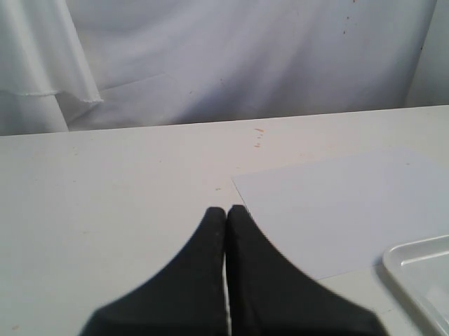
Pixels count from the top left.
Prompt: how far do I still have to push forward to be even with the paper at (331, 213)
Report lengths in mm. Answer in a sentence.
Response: That'd be 283 millimetres.

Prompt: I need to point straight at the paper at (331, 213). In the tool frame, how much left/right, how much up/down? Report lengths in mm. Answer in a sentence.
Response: You'd move 135 millimetres to the right and 155 millimetres down.

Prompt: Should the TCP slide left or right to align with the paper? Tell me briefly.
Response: Right, I think.

